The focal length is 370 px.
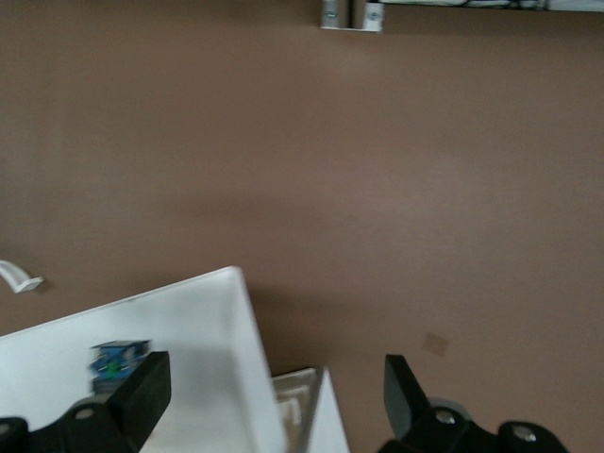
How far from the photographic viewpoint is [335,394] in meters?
0.49

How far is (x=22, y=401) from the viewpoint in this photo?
0.33 meters

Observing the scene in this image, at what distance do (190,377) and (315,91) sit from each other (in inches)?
15.60

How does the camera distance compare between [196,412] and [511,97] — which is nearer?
[196,412]

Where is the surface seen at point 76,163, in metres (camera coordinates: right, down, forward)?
(-0.345, -0.097, 0.549)

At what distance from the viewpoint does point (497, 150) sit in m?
0.48

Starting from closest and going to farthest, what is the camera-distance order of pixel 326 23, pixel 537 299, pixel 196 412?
pixel 196 412, pixel 537 299, pixel 326 23

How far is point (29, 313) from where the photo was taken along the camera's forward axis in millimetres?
544

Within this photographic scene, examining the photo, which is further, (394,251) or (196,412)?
(394,251)

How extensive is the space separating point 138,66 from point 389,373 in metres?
0.58

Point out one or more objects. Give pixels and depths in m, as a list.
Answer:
- drawer wall (247, 358): 0.292 m

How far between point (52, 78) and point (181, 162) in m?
0.26

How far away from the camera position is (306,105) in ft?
1.68

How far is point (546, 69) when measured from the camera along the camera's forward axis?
0.48 meters

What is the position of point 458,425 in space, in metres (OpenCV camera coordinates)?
(0.043, 0.055, 0.100)

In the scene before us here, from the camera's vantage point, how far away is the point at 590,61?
47.1 centimetres

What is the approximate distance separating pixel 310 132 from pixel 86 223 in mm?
359

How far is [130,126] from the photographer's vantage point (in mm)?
542
